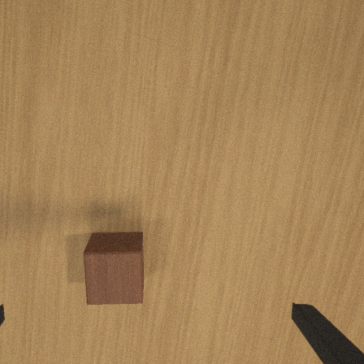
Question: Distance of the cube located at x=114, y=268 from the lens?
Answer: 8.3 inches.

Question: Tell me how far into the scene pixel x=95, y=336 sits, measured from the camera.
Answer: 10.1 inches.

Question: Which is at a greater distance from the camera, pixel x=162, y=87 or pixel x=354, y=276?
Answer: Pixel x=354, y=276.

Question: Which has the larger distance to the camera, pixel x=165, y=301 or pixel x=105, y=81?
Answer: Pixel x=165, y=301.

Question: If I drew a straight line from pixel x=95, y=336 to the cube located at x=114, y=268, how long would it be?
Answer: 3.2 inches.

Question: Depth reading at pixel x=344, y=76?
Answer: 9.1 inches.

Question: If I'm looking through this camera, how far away is pixel x=131, y=190?
Answer: 9.3 inches.

Question: Distance from pixel x=354, y=276 to pixel x=165, y=301?
Answer: 5.3 inches.

